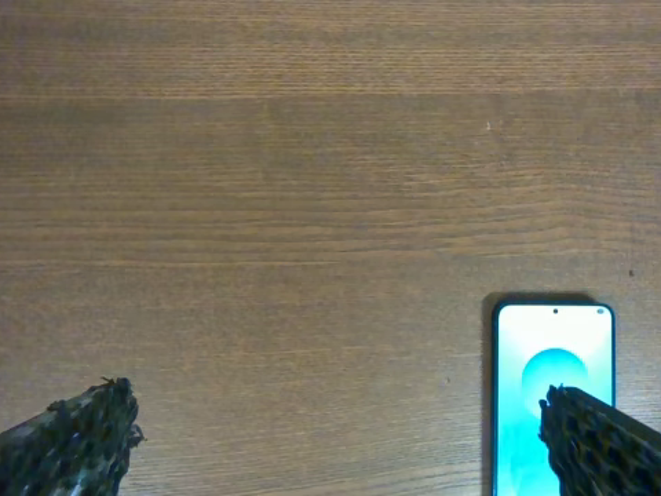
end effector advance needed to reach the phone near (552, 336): 6.1 inches.
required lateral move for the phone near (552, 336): Right.
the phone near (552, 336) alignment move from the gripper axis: 5.1 inches right, then 3.9 inches down.
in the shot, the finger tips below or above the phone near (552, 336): Below.
